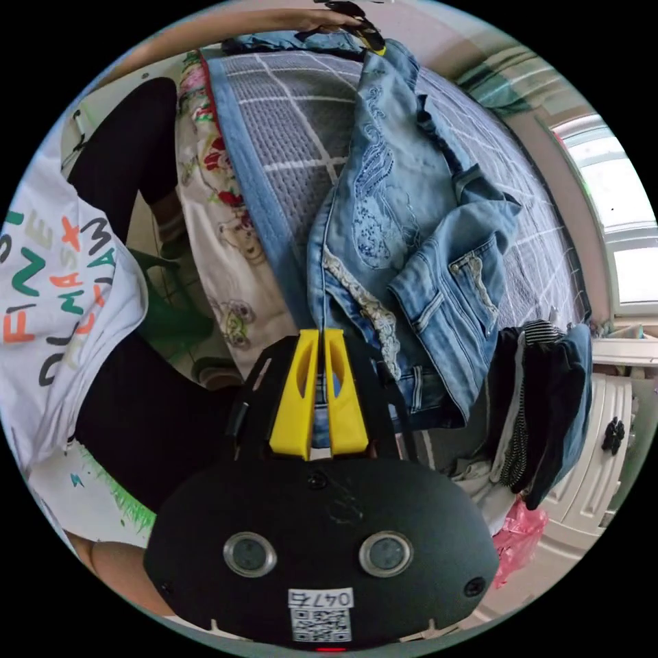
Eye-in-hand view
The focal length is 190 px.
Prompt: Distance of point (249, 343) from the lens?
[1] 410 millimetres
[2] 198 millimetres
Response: 2

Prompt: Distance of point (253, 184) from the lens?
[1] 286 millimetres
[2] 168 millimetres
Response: 2

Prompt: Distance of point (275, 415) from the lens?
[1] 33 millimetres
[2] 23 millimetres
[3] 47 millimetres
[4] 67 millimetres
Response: 4

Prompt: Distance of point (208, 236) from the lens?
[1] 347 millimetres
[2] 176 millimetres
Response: 2

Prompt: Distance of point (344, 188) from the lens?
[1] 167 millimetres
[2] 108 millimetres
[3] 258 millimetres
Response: 1

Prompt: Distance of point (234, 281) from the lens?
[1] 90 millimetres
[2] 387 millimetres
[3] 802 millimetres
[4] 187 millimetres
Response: 4

